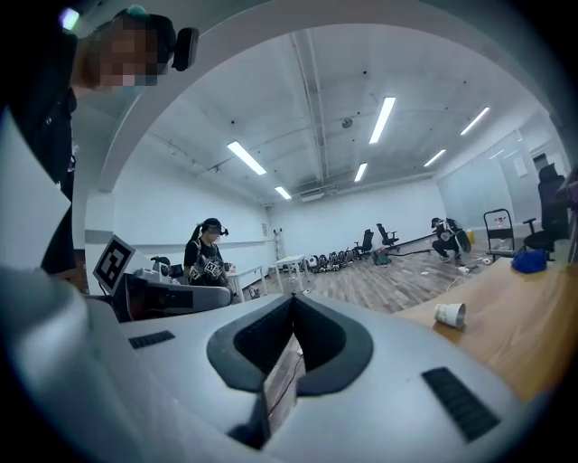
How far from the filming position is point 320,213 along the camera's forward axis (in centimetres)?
594.8

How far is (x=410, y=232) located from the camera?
4.705 m

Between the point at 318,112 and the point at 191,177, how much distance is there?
3.159m

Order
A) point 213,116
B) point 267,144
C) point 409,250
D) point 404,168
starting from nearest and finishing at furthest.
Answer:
point 213,116 < point 267,144 < point 409,250 < point 404,168

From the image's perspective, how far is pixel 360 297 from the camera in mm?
2018

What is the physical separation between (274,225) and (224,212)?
3.068m

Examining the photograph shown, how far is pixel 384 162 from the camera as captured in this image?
4738 mm

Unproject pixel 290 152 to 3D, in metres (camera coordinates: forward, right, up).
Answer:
(3.379, -0.077, 1.985)

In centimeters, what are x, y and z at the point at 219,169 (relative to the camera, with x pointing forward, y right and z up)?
(263.5, -160.8, 124.8)

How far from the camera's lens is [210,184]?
331.6 cm

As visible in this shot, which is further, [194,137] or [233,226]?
[233,226]

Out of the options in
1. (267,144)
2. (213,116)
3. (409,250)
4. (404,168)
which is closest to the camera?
(213,116)

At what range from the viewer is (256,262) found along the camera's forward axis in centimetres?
490.3

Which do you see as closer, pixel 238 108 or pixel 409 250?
pixel 238 108

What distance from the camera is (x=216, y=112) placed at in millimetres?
1741

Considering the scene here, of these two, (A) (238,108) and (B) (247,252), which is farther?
(B) (247,252)

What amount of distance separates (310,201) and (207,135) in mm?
4737

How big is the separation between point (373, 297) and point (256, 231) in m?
4.395

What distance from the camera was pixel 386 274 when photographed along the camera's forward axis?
2.610 metres

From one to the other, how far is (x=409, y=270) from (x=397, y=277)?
0.390m

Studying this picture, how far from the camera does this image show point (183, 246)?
2.383 m

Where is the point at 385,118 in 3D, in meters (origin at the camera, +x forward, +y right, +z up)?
(1.732, 1.589, 1.872)

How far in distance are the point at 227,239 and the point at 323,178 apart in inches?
165.95
